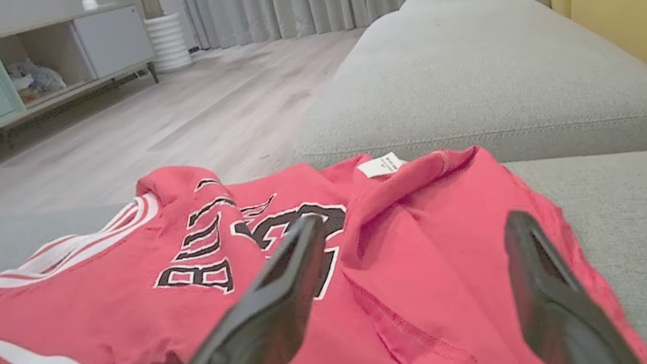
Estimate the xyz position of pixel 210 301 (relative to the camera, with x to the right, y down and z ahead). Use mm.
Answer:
(-62, 68, 266)

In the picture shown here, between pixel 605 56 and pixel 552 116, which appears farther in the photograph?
pixel 605 56

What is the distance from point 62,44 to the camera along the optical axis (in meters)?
2.581

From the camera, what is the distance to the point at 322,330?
205 mm

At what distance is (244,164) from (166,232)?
1.160 meters

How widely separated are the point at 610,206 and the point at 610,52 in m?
0.503

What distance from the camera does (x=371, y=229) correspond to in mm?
274

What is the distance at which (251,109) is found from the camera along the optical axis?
6.972ft

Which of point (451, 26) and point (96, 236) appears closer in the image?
point (96, 236)

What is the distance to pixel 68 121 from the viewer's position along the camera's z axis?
263.6 centimetres

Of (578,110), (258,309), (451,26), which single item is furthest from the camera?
(451,26)

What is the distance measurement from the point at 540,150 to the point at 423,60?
0.300 m

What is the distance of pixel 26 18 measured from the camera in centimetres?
270.8

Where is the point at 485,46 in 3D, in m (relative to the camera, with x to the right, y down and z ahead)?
(0.279, -0.236, 0.742)

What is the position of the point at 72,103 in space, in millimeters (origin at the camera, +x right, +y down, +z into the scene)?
(-1501, -474, 3021)

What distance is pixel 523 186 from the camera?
0.293 meters

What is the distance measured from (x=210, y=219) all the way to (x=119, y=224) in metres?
0.123

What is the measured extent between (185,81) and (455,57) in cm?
255.2

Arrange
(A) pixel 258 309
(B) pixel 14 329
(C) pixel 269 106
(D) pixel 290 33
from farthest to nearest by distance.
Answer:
(D) pixel 290 33
(C) pixel 269 106
(B) pixel 14 329
(A) pixel 258 309

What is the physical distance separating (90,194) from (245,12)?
262.2 centimetres

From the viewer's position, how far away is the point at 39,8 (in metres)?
2.775

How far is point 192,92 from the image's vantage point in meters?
2.626

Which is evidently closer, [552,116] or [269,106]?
[552,116]
